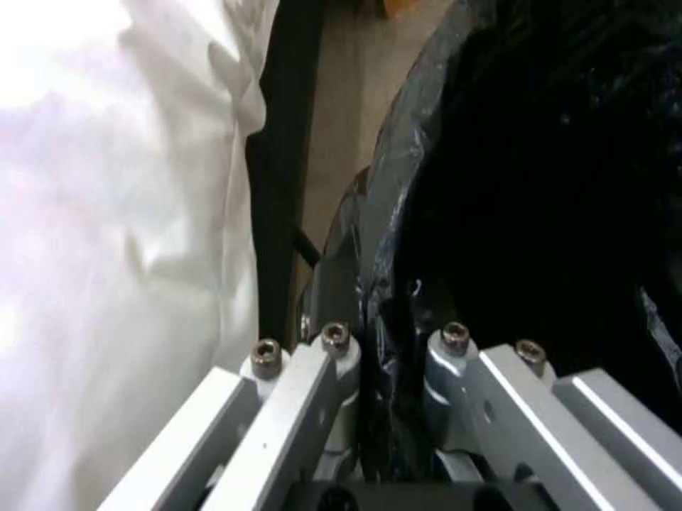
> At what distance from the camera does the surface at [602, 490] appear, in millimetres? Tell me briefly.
About 55 mm from the camera.
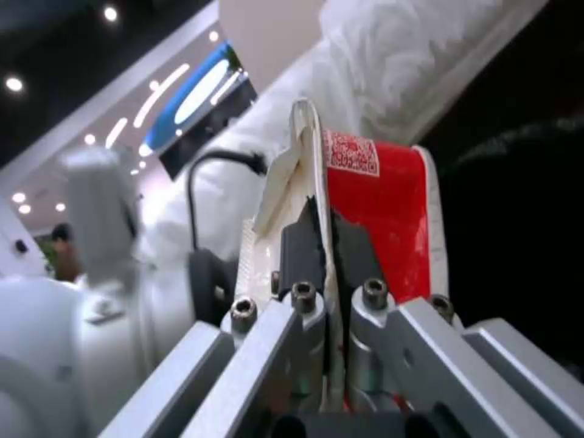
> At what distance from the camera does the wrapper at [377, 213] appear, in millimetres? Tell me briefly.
About 170 mm from the camera.
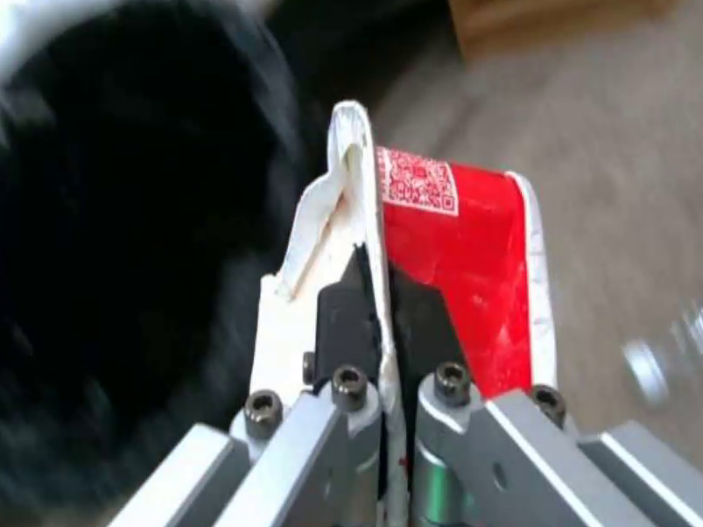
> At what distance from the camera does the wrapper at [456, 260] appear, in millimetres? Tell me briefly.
About 159 mm from the camera.
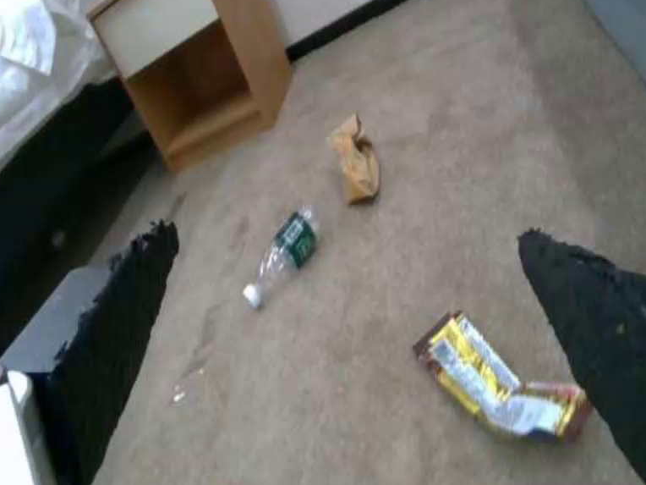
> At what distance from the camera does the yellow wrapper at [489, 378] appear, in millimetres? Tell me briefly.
About 464 mm from the camera.
